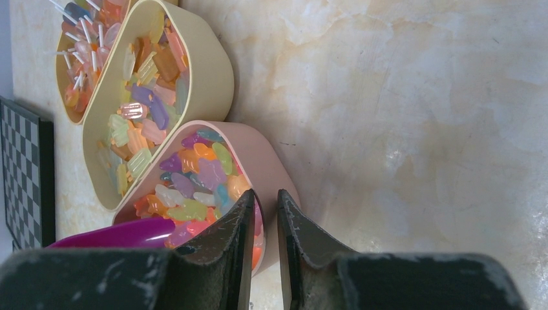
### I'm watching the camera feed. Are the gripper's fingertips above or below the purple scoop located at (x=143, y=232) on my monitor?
Above

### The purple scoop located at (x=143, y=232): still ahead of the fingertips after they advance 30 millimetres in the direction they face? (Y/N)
N

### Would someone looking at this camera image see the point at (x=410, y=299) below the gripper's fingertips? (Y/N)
Y

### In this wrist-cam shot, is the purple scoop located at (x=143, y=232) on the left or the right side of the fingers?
Left

